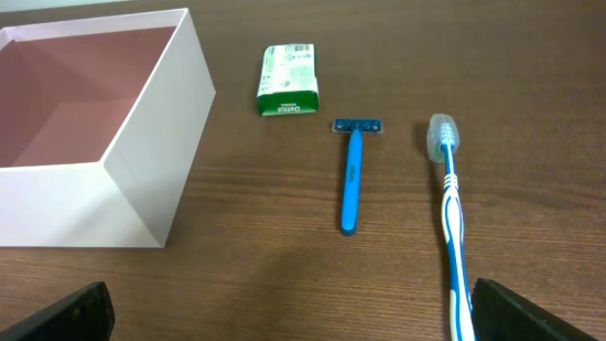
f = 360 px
how far is the hand from the blue razor at (356, 126) at the finger tips
9.3 inches
Please estimate the fingertips' distance from the box at (72, 105).
16.2 inches
What's the camera's distance to the toothbrush at (444, 139)?
10.5 inches
Q: lateral offset of the toothbrush at (444, 139) from the end effector's fingertips.
Right: 4.7 inches
